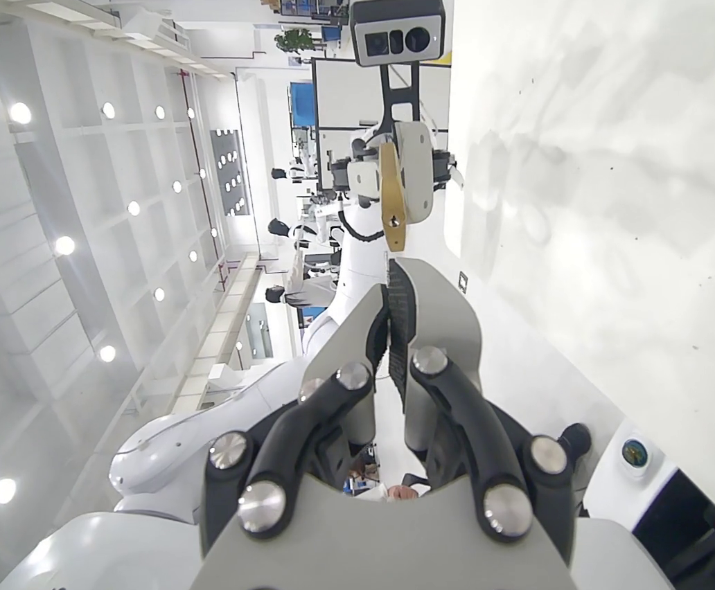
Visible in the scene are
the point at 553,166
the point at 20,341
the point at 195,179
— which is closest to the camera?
the point at 553,166

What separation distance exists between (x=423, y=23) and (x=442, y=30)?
14mm

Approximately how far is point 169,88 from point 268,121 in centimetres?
157.1

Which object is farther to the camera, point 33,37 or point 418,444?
point 33,37

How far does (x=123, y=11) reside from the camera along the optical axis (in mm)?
3611

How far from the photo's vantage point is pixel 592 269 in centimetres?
26.7

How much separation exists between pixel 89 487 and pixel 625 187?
4.703 metres

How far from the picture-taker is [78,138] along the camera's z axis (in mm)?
3399

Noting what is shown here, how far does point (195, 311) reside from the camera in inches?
215.09

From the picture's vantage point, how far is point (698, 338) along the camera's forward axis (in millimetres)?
185

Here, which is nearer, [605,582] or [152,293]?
[605,582]

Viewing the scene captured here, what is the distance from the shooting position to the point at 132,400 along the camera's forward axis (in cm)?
403.3

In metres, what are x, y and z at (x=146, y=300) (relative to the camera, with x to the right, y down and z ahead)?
(-2.783, 0.072, 4.452)

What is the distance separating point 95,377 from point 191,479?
13.516ft

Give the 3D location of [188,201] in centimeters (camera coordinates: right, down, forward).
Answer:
(-279.6, -158.3, 554.6)

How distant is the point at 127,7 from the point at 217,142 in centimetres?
222.0

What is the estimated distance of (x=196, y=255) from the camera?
568.3 cm

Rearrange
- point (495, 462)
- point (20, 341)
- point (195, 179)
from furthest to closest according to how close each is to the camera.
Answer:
point (195, 179)
point (20, 341)
point (495, 462)

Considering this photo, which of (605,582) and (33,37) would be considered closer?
(605,582)

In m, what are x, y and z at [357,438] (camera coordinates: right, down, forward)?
(0.001, 0.037, 0.087)

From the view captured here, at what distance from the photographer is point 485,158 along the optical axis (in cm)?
42.6

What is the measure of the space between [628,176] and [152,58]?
21.290 feet

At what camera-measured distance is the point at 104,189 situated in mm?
3757
